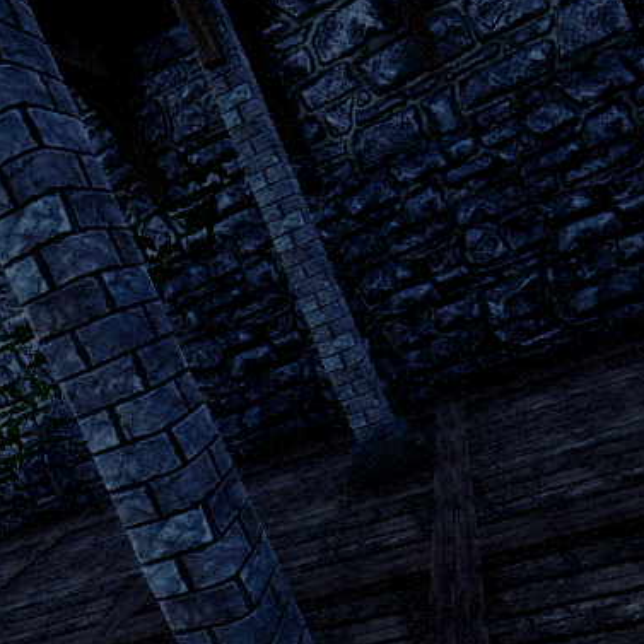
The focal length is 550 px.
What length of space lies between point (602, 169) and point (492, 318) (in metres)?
2.09

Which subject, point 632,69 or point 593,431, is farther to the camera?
point 632,69

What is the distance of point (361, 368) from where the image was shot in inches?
204

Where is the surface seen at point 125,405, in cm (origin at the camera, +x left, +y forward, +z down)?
(71, 198, 30)

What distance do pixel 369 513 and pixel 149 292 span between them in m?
3.28

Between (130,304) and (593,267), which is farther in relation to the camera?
(593,267)

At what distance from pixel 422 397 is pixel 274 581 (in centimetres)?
504

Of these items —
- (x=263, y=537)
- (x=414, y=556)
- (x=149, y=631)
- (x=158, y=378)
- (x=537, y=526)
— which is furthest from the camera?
(x=149, y=631)

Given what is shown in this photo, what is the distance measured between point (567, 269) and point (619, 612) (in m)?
4.67

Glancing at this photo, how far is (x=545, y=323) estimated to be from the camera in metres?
6.61

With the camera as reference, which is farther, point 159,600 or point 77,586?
point 77,586

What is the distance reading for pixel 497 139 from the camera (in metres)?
6.62

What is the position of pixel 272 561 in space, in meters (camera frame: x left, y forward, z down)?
(0.21, 2.29, 1.01)

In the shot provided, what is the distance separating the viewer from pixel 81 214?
77.0 inches

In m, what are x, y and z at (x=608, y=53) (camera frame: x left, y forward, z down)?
(-3.35, 6.43, -3.13)

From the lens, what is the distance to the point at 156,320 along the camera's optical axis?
2.15 meters

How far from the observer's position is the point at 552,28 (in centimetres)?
651

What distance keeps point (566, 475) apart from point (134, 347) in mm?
3373

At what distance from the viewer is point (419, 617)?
3.17 m

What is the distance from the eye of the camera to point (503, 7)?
659cm

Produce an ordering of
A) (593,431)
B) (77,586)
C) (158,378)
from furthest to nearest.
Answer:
1. (77,586)
2. (593,431)
3. (158,378)

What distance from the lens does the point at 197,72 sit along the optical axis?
7627mm

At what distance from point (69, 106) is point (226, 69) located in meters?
3.19
